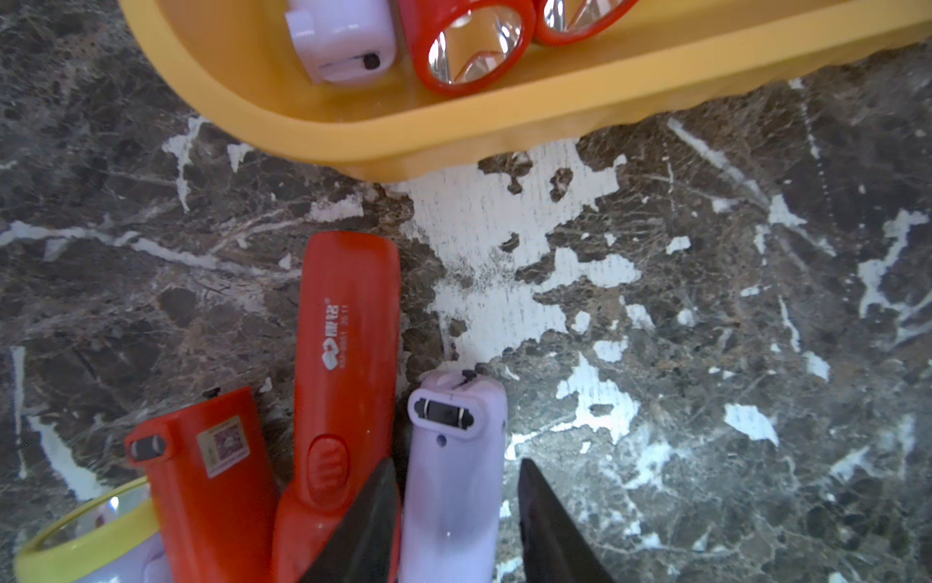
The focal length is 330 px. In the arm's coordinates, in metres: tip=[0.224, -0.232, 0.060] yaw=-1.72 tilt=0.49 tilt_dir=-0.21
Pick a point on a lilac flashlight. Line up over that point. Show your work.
Lilac flashlight: pixel (456, 419)
Where the gripper would land: (455, 449)
Error right in the image ≈ 0.000 m
Error up in the image ≈ 0.010 m
Image right, in the arm's axes = (cos(yaw), sin(yaw)) = (cos(-1.72), sin(-1.72)) = (-0.149, -0.989)
Image up, in the arm's axes = (-sin(yaw), cos(yaw)) = (0.989, -0.149)
Move = error right · image right + error up · image up = 0.000 · (-0.149, -0.989) + 0.010 · (0.989, -0.149) = (0.010, -0.001) m
New position = tip + move = (0.224, -0.232) + (0.010, -0.001) = (0.234, -0.233) m
Length of the move = √(0.010² + (-0.001)²) = 0.010 m
Already lined up (within 0.02 m)? 0.010 < 0.02, so yes
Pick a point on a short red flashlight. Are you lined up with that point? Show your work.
Short red flashlight: pixel (207, 468)
Where the gripper would land: (455, 449)
Error right in the image ≈ -0.085 m
Error up in the image ≈ -0.007 m
Image right, in the arm's axes = (cos(yaw), sin(yaw)) = (cos(-1.72), sin(-1.72)) = (-0.149, -0.989)
Image up, in the arm's axes = (-sin(yaw), cos(yaw)) = (0.989, -0.149)
Move = error right · image right + error up · image up = -0.085 · (-0.149, -0.989) + (-0.007) · (0.989, -0.149) = (0.006, 0.085) m
New position = tip + move = (0.224, -0.232) + (0.006, 0.085) = (0.230, -0.147) m
Length of the move = √(0.006² + 0.085²) = 0.085 m
Lined up (within 0.02 m)? 0.085 ≥ 0.02, so no
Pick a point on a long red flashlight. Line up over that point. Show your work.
Long red flashlight: pixel (348, 322)
Where the gripper would land: (455, 449)
Error right in the image ≈ -0.035 m
Error up in the image ≈ 0.041 m
Image right, in the arm's axes = (cos(yaw), sin(yaw)) = (cos(-1.72), sin(-1.72)) = (-0.149, -0.989)
Image up, in the arm's axes = (-sin(yaw), cos(yaw)) = (0.989, -0.149)
Move = error right · image right + error up · image up = -0.035 · (-0.149, -0.989) + 0.041 · (0.989, -0.149) = (0.046, 0.029) m
New position = tip + move = (0.224, -0.232) + (0.046, 0.029) = (0.270, -0.203) m
Length of the move = √(0.046² + 0.029²) = 0.054 m
Already lined up (within 0.02 m)? 0.054 ≥ 0.02, so no
